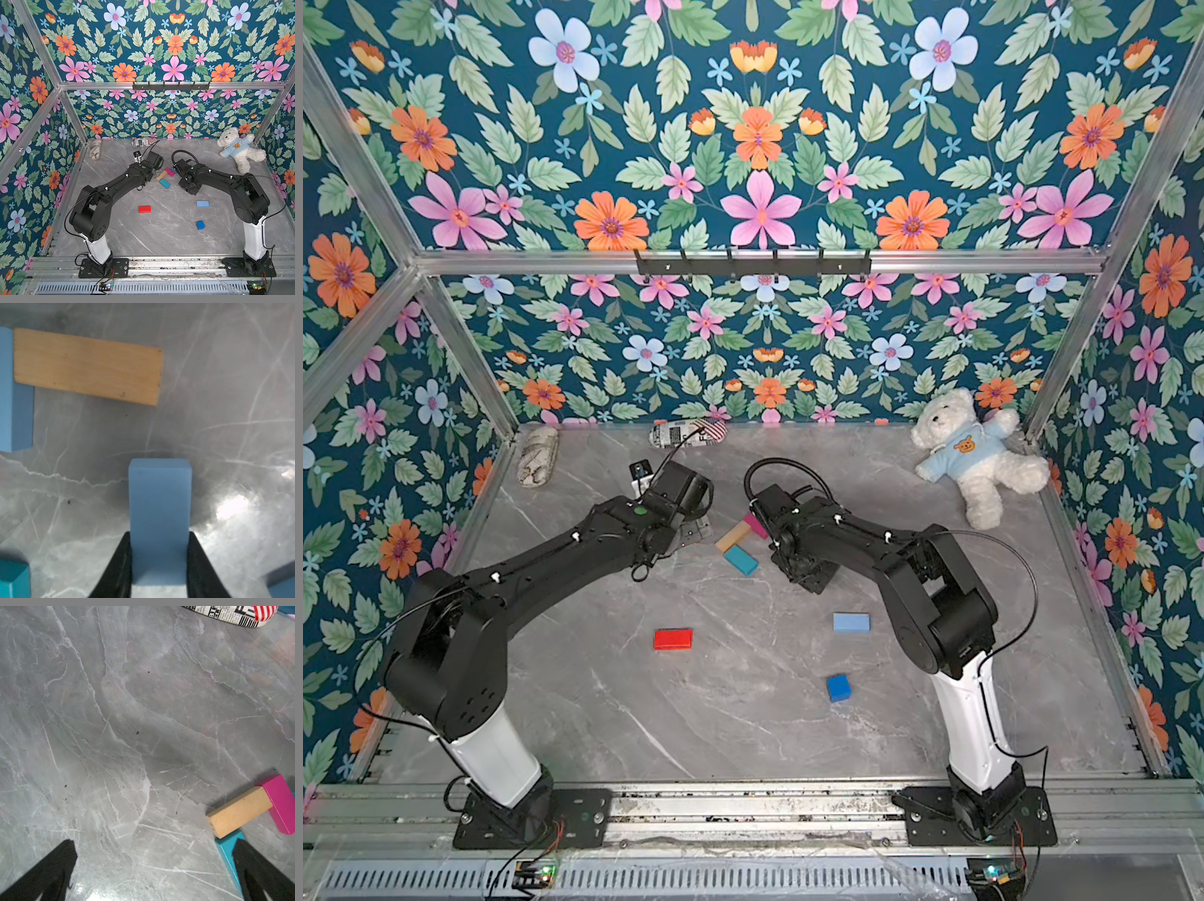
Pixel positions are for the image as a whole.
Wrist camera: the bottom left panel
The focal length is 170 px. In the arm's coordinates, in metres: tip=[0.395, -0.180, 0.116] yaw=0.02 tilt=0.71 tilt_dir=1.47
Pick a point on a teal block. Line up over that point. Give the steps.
Teal block: at (224, 853)
Where the gripper would land: (150, 820)
Error right in the picture ≈ 0.082 m
Error up in the picture ≈ -0.031 m
Picture right, in the arm's axes = (cos(yaw), sin(yaw)) = (cos(0.02), sin(0.02)) = (1.000, 0.020)
Picture up, in the arm's axes = (-sin(yaw), cos(yaw)) = (-0.020, 1.000)
Move = error right · picture right + error up · picture up = 0.082 · (1.000, 0.020) + (-0.031) · (-0.020, 1.000) = (0.083, -0.029) m
Goal = tip + move = (0.395, -0.180) + (0.083, -0.029) = (0.478, -0.209) m
Length of the move = √(0.083² + (-0.029)²) = 0.088 m
Already lined up (within 0.02 m)? 0.088 ≥ 0.02, so no
